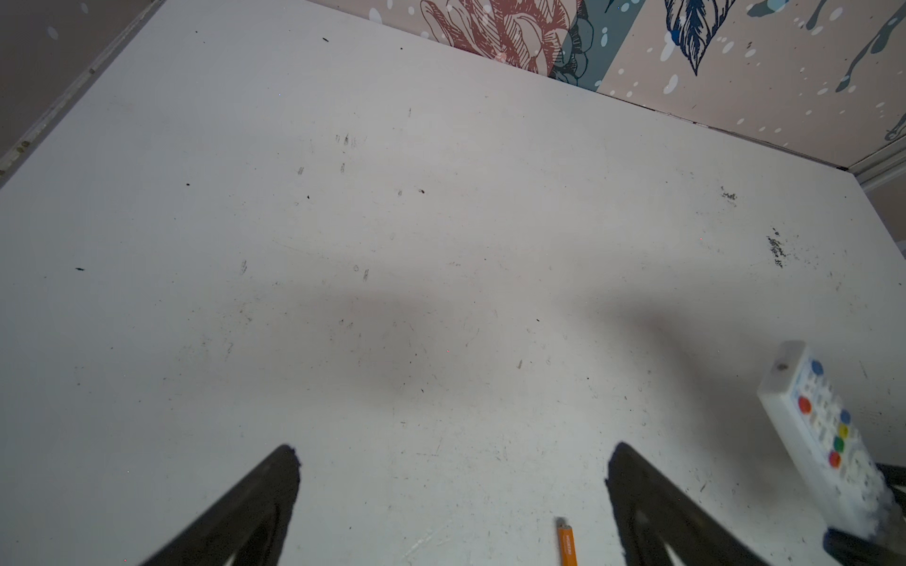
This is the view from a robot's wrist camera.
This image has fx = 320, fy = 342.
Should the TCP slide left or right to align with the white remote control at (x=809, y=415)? right
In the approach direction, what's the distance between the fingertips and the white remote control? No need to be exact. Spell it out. fifty-nine millimetres
